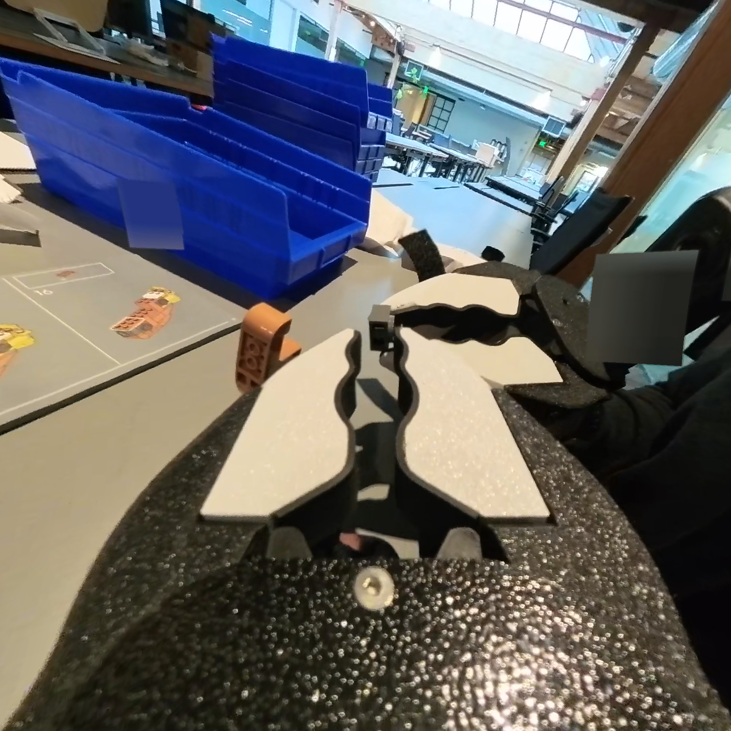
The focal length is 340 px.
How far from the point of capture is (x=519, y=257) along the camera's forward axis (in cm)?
101.3

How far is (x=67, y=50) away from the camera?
1245mm

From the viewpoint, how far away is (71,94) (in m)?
0.28

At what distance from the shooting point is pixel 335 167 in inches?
16.75

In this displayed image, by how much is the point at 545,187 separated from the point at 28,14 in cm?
537.2

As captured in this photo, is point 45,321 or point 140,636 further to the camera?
point 45,321

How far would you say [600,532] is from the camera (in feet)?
0.19

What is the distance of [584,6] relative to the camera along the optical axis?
12.610ft

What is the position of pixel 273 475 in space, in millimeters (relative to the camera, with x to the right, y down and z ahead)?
(-19, 23, 71)

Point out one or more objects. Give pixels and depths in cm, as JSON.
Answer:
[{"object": "instruction sheet", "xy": [65, 328], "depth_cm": 22.1}, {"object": "grey table", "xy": [87, 501], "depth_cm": 15.6}, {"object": "brown curved brick", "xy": [262, 345], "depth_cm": 15.0}]

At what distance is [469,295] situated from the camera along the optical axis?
0.17m

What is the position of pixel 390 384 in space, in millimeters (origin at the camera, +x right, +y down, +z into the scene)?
(22, 15, 287)

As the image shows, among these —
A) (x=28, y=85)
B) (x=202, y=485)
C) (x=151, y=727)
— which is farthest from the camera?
(x=28, y=85)

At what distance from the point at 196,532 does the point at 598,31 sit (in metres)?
7.35

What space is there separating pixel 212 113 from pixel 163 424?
0.45 meters

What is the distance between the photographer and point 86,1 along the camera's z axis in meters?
1.36

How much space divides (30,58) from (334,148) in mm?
1549
